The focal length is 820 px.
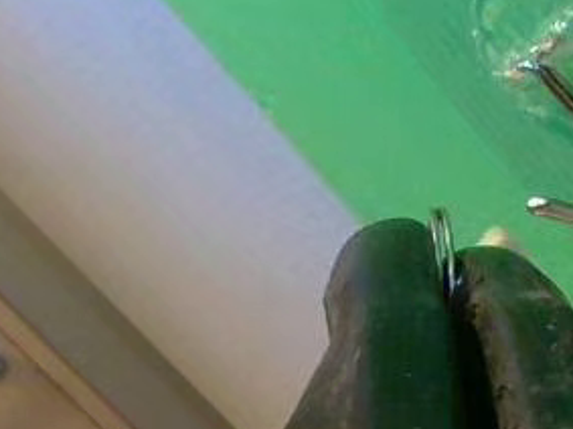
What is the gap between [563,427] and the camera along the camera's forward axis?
61 millimetres

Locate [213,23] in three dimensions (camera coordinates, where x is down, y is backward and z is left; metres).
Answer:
(-0.044, -0.195, 0.016)

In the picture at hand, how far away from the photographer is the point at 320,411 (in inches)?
2.59

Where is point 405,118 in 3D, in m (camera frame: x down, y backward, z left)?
(-0.018, -0.152, -0.022)

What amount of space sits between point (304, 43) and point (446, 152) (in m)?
0.038

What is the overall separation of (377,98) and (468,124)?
0.97 inches

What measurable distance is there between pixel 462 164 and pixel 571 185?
1.06 inches

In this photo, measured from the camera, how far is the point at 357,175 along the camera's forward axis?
19.0 centimetres

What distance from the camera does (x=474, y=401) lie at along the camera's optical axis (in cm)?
6.9

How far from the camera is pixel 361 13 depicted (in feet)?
0.459

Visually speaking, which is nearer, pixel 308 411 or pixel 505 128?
pixel 308 411

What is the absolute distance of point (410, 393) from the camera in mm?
64

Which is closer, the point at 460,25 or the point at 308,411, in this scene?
the point at 308,411

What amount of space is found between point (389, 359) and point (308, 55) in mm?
109

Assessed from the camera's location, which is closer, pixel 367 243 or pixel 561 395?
pixel 561 395

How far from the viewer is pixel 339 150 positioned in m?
0.188

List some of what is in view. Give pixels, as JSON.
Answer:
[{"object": "keys", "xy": [444, 241]}]

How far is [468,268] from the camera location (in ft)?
0.323
